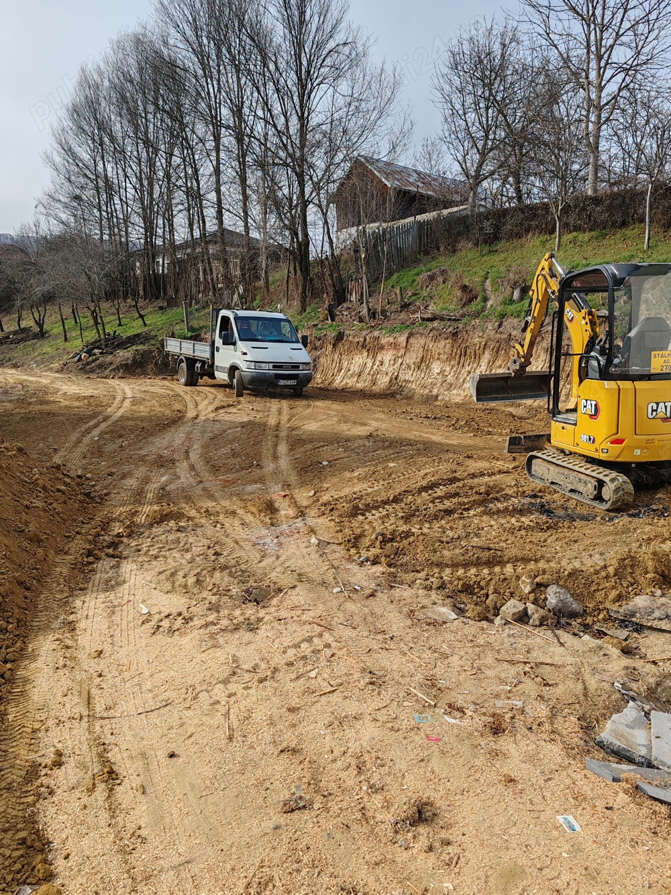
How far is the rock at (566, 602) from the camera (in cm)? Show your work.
Edges: (547, 586), (578, 617)
Real size ≈ 25.2 cm
Size in the image = sqrt((578 - 547)^2 + (617 - 586)^2) = 44 px
Focal length ≈ 700 px
Distance = focal length * real size / size in the image = 700 * 25.2 / 44 = 400.9 cm
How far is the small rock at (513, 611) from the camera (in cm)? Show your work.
Edges: (499, 611), (527, 611)
Real size ≈ 15.9 cm
Size in the image = 527 - 499 = 28 px
Distance = focal length * real size / size in the image = 700 * 15.9 / 28 = 397.5 cm
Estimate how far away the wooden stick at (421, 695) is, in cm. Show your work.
Edges: (407, 686), (435, 705)
Real size ≈ 15.2 cm
Size in the image = sqrt((435 - 407)^2 + (705 - 686)^2) = 34 px
Distance = focal length * real size / size in the image = 700 * 15.2 / 34 = 312.9 cm
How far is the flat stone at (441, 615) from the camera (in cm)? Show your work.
Edges: (422, 609), (457, 618)
Real size ≈ 20.7 cm
Size in the image = sqrt((457 - 422)^2 + (618 - 609)^2) = 36 px
Distance = focal length * real size / size in the image = 700 * 20.7 / 36 = 402.5 cm
